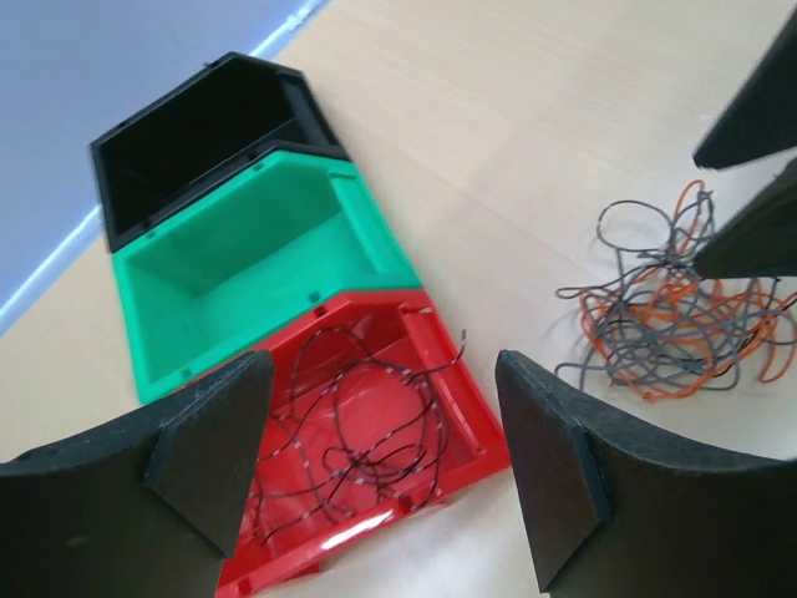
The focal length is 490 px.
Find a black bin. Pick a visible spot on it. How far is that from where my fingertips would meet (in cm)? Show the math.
Where the fingertips would meet: at (382, 359), depth ≈ 14.9 cm
Black bin: at (244, 109), depth ≈ 41.5 cm
Forward = object depth - fingertip depth = 41.5 - 14.9 = 26.6 cm
Right of the fingertips ≈ -12.9 cm
Down from the fingertips ≈ -18.5 cm
Total distance = √(forward² + right² + down²) = √(26.6² + (-12.9)² + (-18.5)²) = 34.9 cm
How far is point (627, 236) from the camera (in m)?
0.320
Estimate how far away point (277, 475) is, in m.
0.326
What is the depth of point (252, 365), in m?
0.134
